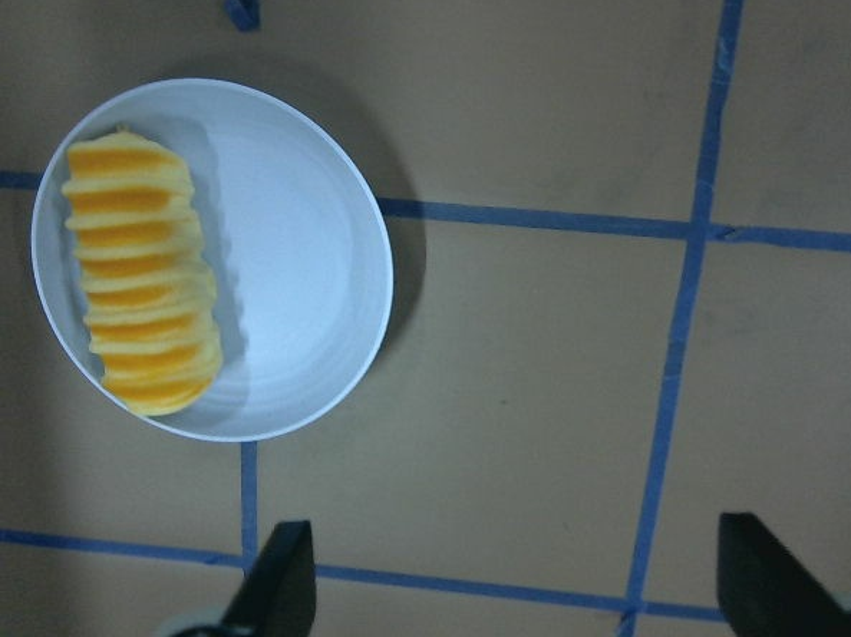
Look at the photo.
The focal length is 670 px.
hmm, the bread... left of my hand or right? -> left
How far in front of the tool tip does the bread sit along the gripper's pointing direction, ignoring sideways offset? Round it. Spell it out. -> nineteen centimetres
